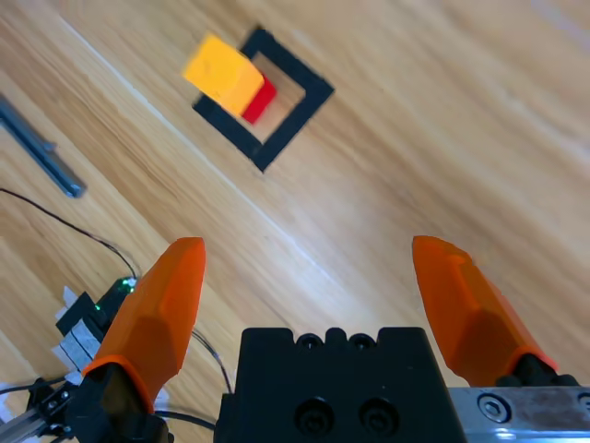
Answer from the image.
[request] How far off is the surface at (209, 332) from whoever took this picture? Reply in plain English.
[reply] 0.363 metres from the camera.
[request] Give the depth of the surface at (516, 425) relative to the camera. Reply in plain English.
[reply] Maybe 0.071 metres.
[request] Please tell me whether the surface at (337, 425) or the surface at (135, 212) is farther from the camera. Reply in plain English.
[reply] The surface at (135, 212), it's more distant.
